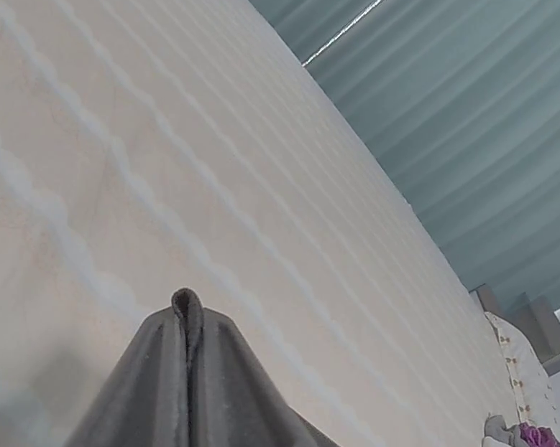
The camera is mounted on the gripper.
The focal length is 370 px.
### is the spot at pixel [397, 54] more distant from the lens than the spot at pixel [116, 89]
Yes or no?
Yes

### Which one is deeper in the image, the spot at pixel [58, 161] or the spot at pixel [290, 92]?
The spot at pixel [290, 92] lies farther out.

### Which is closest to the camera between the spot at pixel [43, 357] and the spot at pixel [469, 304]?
the spot at pixel [43, 357]

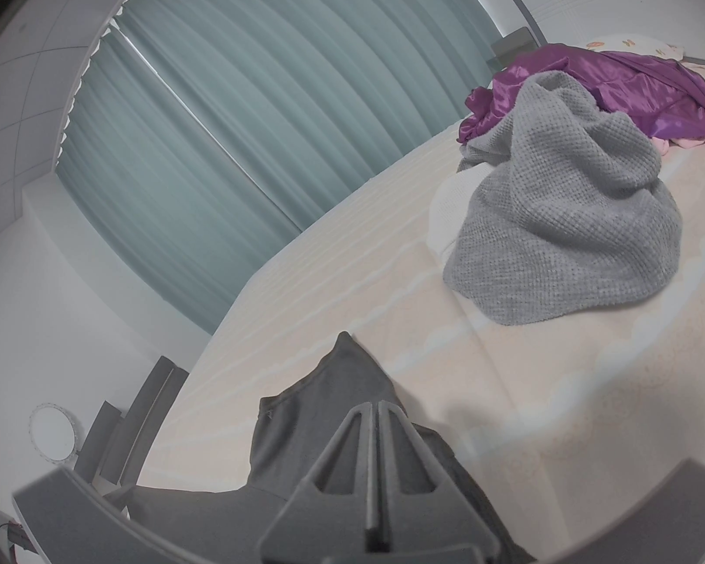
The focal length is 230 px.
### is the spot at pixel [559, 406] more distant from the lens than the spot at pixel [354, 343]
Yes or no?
No

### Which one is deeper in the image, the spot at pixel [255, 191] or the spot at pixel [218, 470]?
The spot at pixel [255, 191] lies farther out.

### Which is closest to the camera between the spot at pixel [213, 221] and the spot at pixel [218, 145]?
the spot at pixel [218, 145]

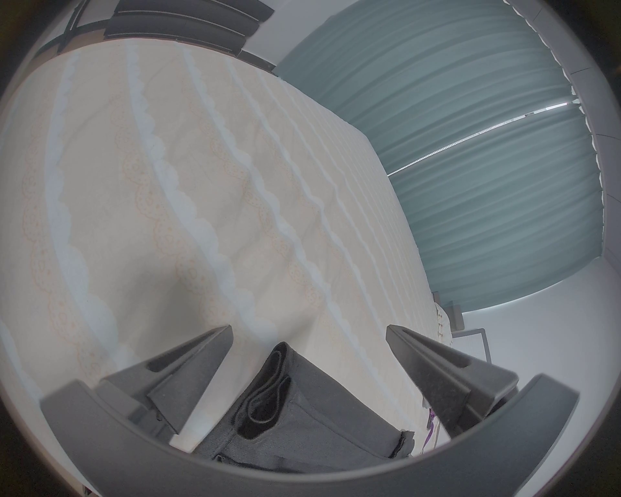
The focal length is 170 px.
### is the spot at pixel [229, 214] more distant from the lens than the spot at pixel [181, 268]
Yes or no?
Yes

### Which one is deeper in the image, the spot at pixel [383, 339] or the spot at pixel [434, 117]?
The spot at pixel [434, 117] lies farther out.

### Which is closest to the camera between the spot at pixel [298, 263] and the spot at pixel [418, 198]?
the spot at pixel [298, 263]

